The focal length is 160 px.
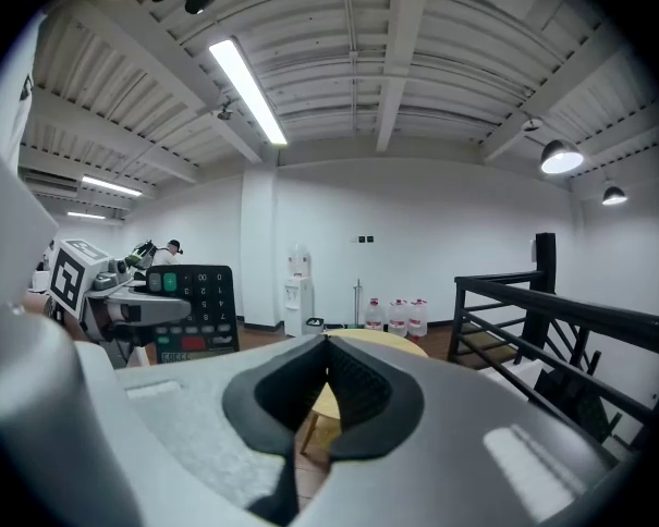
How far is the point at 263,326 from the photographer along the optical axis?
86.99 inches

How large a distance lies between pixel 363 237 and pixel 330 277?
698mm

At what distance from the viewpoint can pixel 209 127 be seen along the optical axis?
1.489 metres

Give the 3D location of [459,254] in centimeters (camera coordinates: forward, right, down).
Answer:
(202.5, 188.3, -12.0)

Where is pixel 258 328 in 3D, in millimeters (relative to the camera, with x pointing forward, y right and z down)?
(2218, -1038, 963)

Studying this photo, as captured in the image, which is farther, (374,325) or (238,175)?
(238,175)

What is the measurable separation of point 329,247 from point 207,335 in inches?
82.27

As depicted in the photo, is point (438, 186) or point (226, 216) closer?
point (438, 186)

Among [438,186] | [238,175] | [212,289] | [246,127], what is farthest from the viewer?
[238,175]

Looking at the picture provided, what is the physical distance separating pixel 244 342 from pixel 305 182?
2.360 meters

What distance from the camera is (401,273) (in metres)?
2.144

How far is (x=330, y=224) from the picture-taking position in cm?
220.9

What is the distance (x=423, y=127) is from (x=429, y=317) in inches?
106.67

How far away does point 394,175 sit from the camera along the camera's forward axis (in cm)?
205.7

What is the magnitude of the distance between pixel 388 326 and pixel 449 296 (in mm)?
1013

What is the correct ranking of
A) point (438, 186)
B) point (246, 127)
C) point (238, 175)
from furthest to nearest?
1. point (238, 175)
2. point (438, 186)
3. point (246, 127)

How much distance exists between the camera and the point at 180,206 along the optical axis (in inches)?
97.99

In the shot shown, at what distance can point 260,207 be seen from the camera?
6.992 feet

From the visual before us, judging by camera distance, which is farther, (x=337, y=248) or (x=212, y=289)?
(x=337, y=248)

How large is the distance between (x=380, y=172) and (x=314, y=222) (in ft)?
3.905

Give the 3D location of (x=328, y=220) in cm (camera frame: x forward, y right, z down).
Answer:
(220.8, -1.4, -59.5)

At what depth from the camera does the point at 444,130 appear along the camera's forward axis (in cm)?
163.9

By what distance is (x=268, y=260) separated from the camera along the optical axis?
7.076 feet
